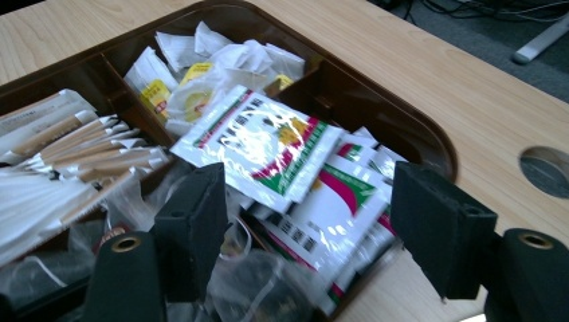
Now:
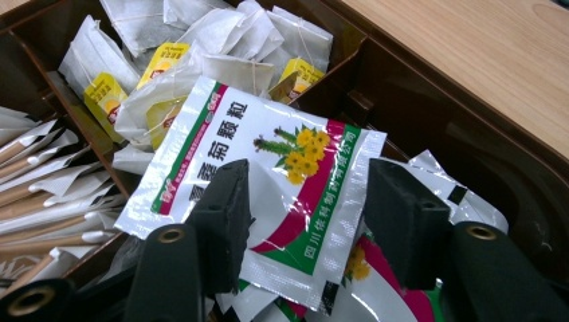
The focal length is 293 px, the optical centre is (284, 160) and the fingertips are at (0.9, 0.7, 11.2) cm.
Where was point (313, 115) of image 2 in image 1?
[297, 111]
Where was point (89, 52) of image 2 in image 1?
[146, 68]
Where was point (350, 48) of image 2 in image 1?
[314, 66]
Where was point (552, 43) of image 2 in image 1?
[452, 69]
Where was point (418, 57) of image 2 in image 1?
[361, 74]
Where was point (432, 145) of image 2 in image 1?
[368, 125]
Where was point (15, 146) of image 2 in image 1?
[97, 122]
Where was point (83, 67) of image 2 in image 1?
[142, 77]
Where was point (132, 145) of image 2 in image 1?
[176, 119]
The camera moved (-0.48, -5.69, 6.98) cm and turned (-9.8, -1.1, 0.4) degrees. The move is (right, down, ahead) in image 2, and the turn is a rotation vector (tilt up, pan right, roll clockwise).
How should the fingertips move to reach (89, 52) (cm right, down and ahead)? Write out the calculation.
Same point in image 1: (146, 68)
Lens distortion: small
Corrected for the turn = (146, 68) rotated by (9.8, 1.1, -0.4) degrees = (142, 11)
Parallax in x = 142 - 89 = 53 px
Pixels from centre = 142 - 284 = -142 px
Depth = (focal length * move right - pixels from centre * move ahead) / parallax = (293 * (-0.48) - (-142) * 6.98) / 53 = (-140.64 - (-991.16)) / 53 = 850.52 / 53 = 16.0 cm
Right of the camera ≈ -10.8 cm
Down from the camera ≈ -6.0 cm
Offset = (right, down, depth) - fingertips = (-10.8, -6.0, 16.0) - (0.9, 0.7, 11.2) = (-11.7, -6.7, 4.8) cm
Between the fingers? no
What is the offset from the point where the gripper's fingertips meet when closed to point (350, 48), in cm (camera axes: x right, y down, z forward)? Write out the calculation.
Same point in image 1: (314, 66)
Lens distortion: small
Corrected for the turn = (314, 66) rotated by (9.8, 1.1, -0.4) degrees = (321, 6)
Parallax in y = 6 - 48 = -42 px
Pixels from centre = 6 - 160 = -154 px
Depth = (focal length * move down - pixels from centre * move ahead) / parallax = (293 * (-5.69) - (-154) * 6.98) / (-42) = (-1667.17 - (-1074.92)) / (-42) = -592.25 / (-42) = 14.1 cm
Right of the camera = (x - centre x) * depth / focal length = (350 - 284) * 14.1 / 293 = 3.2 cm
Down from the camera = (y - centre y) * depth / focal length = (48 - 160) * 14.1 / 293 = -5.4 cm
Offset = (right, down, depth) - fingertips = (3.2, -5.4, 14.1) - (0.9, 0.7, 11.2) = (2.3, -6.1, 2.9) cm
Between the fingers? no
